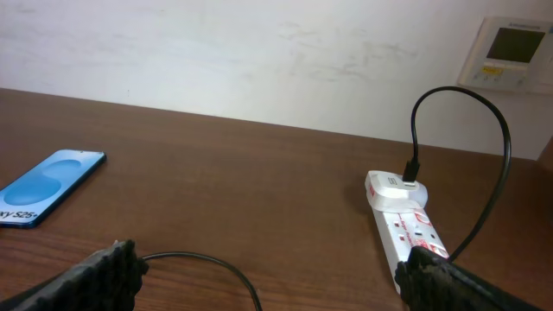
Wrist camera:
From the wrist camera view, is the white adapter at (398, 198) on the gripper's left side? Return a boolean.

false

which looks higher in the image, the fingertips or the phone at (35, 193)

the phone at (35, 193)

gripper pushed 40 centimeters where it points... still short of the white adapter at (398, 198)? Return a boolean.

false

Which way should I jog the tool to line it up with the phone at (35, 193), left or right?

left

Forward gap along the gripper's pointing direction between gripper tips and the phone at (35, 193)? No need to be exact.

22 centimeters

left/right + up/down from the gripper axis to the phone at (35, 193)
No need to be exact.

left by 30 centimeters, then down by 12 centimeters

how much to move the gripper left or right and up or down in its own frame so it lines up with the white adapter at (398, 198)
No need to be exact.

right by 15 centimeters, then down by 12 centimeters

